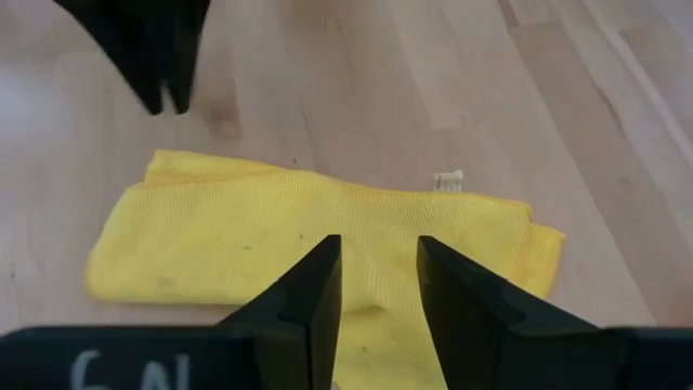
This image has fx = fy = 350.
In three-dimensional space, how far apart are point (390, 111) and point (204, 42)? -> Approximately 0.167 metres.
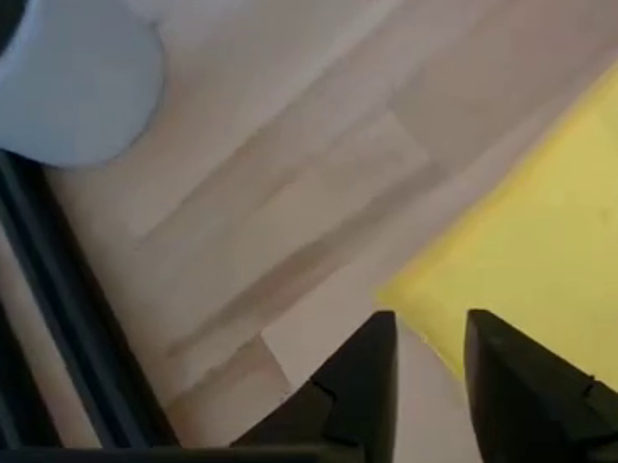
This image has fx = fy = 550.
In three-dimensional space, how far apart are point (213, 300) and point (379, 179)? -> Approximately 0.094 metres.
